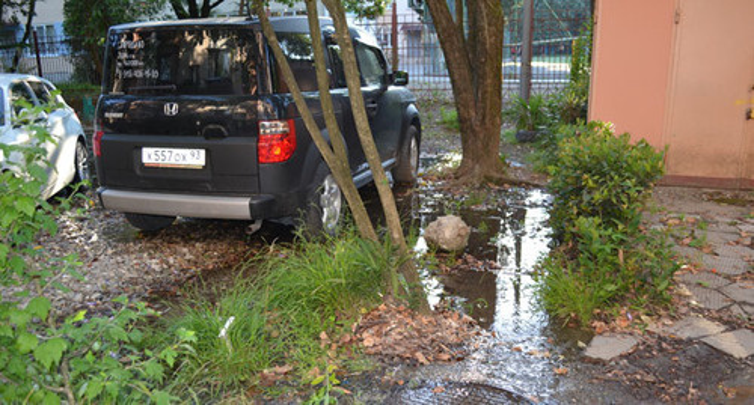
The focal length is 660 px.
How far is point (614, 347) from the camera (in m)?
3.867
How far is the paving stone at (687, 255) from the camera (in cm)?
539.3
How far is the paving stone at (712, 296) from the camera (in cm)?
453.1
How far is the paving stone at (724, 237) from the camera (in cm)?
584.4
